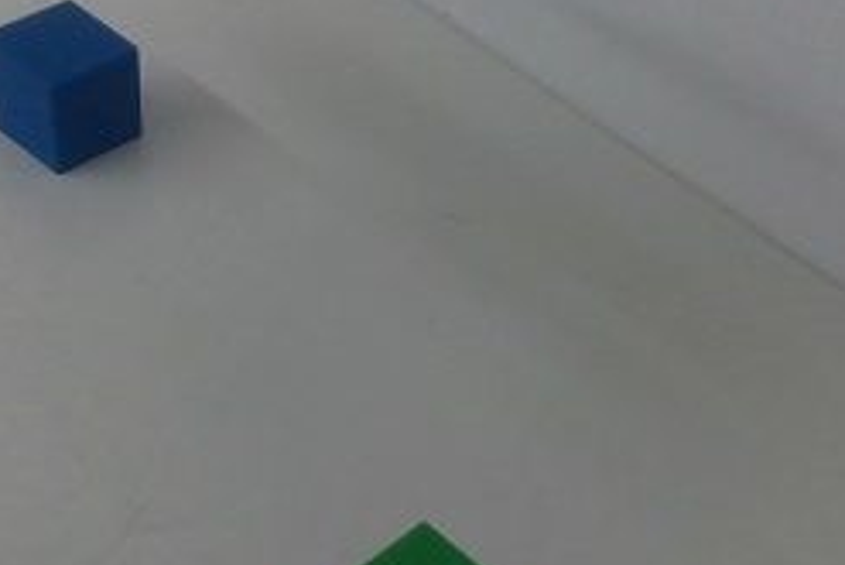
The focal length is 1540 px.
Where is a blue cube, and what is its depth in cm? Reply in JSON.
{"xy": [59, 63], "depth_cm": 70.3}
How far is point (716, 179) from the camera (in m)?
0.779
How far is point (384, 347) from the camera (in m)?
0.680
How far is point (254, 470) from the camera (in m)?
0.621
